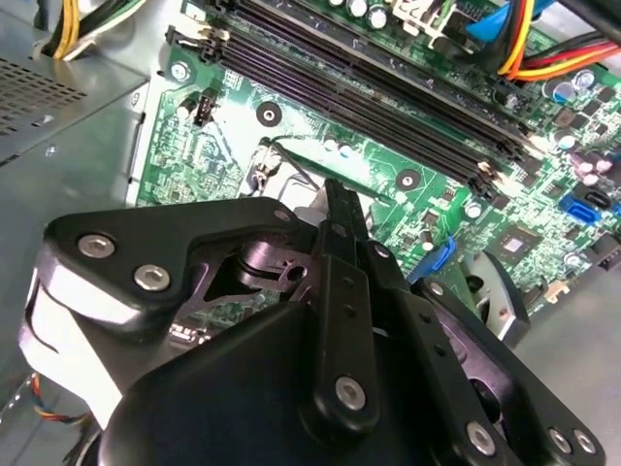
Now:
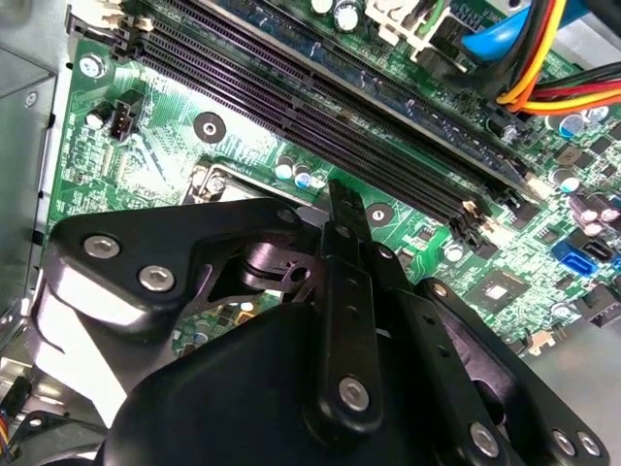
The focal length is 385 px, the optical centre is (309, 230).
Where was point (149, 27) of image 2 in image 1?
[227, 37]
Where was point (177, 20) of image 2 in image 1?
[245, 31]
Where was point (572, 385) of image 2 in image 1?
[589, 329]
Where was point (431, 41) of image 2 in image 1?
[443, 31]
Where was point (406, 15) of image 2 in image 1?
[423, 12]
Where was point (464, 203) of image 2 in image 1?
[479, 164]
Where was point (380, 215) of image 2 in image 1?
[409, 180]
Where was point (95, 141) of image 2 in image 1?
[178, 130]
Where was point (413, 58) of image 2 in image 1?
[430, 46]
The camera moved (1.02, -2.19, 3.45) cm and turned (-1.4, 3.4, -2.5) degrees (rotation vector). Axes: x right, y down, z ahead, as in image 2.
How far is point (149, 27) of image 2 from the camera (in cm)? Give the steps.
Same point in image 1: (227, 37)
Lens distortion: small
Corrected for the turn = (227, 37) rotated by (1.4, -3.4, 2.5) degrees = (211, 18)
Shift in x = 211 − 149 = 62 px
Pixels from centre = 211 − 309 = -98 px
Depth = (focal length × move right − pixels from centre × move ahead) ÷ shift = (385 × 1.02 − (-98) × 3.45) ÷ 62 = (392.7 − (-338.1)) ÷ 62 = 730.8 ÷ 62 = 11.8 cm
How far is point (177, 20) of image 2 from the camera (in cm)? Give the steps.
Same point in image 1: (245, 31)
Lens distortion: small
Corrected for the turn = (245, 31) rotated by (1.4, -3.4, 2.5) degrees = (229, 13)
Shift in x = 229 − 177 = 52 px
Pixels from centre = 229 − 309 = -80 px
Depth = (focal length × move right − pixels from centre × move ahead) ÷ shift = (385 × 1.02 − (-80) × 3.45) ÷ 52 = (392.7 − (-276)) ÷ 52 = 668.7 ÷ 52 = 12.9 cm
